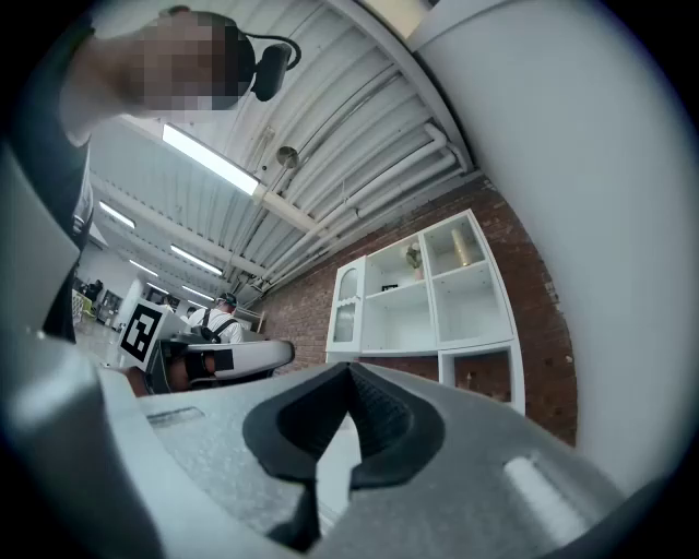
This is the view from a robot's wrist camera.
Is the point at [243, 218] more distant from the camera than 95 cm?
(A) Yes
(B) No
A
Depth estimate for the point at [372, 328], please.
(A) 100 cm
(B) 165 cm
A
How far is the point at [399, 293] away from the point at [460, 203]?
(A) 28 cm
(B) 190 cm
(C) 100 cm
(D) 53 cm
C
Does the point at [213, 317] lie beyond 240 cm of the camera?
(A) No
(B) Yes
A
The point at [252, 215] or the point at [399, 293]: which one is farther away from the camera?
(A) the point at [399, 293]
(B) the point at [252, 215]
B
